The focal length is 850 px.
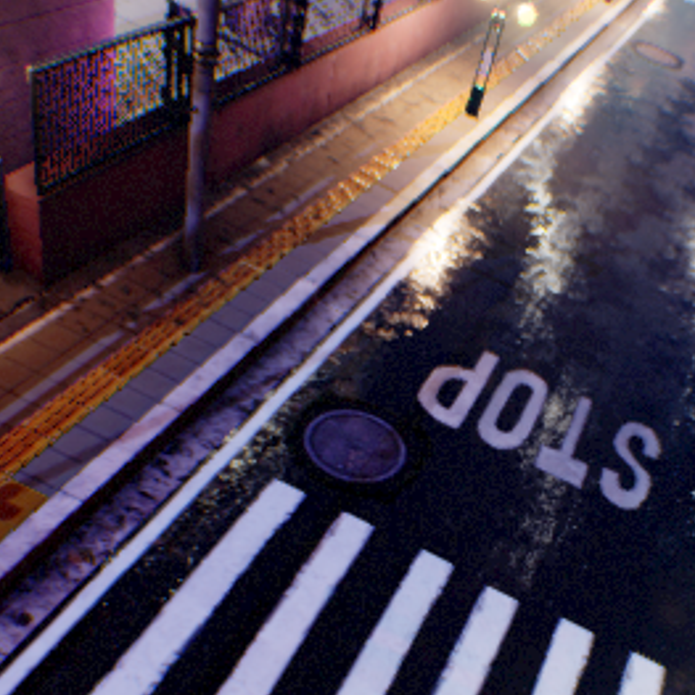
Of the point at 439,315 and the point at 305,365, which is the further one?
the point at 439,315

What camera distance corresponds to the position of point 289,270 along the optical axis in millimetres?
10570

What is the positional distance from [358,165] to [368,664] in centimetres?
822

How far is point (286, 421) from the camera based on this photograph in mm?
8816

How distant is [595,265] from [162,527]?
316 inches

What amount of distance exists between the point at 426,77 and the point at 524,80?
2.39m

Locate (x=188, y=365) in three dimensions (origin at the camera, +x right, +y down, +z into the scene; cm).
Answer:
(-151, 25, 888)

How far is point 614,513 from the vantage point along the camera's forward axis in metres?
8.59

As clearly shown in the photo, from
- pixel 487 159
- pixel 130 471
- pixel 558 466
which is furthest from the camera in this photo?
pixel 487 159

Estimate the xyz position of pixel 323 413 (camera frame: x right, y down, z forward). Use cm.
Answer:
(-20, 73, 901)

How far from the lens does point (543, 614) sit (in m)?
7.37

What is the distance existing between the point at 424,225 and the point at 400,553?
607cm

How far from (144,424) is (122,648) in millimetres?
2259

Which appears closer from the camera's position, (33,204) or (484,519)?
(484,519)

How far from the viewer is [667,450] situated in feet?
31.5

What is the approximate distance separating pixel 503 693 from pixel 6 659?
3.79 m

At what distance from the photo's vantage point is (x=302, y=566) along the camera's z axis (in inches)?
291

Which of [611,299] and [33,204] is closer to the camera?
[33,204]

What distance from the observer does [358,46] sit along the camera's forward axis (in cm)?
1387

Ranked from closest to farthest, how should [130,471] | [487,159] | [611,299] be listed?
[130,471]
[611,299]
[487,159]

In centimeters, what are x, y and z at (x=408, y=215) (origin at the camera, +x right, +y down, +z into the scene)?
(96, -182, 1262)

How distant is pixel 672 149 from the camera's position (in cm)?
1723

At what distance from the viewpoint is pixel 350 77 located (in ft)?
46.2
